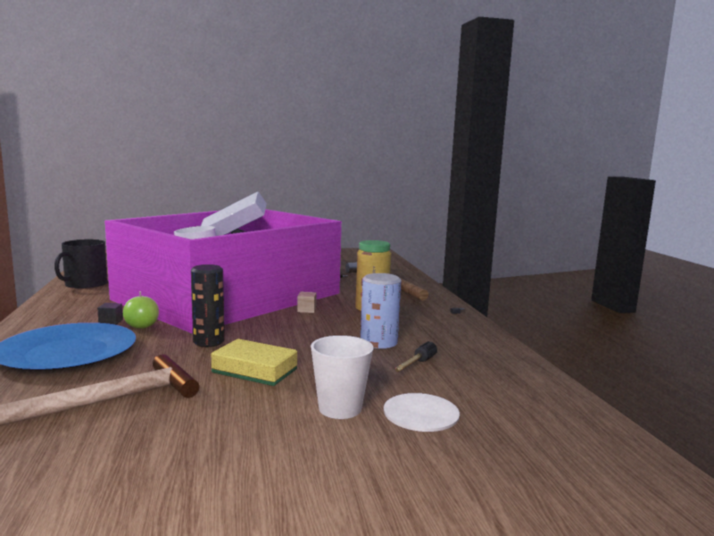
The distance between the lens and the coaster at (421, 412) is 75cm.
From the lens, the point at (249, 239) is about 109cm away.
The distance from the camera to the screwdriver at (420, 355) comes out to 92cm.
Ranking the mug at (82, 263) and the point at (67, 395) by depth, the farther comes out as the mug at (82, 263).
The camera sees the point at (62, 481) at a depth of 58cm.
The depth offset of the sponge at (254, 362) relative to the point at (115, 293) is -36cm.
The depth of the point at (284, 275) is 117cm.
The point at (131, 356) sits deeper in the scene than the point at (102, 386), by 16cm.
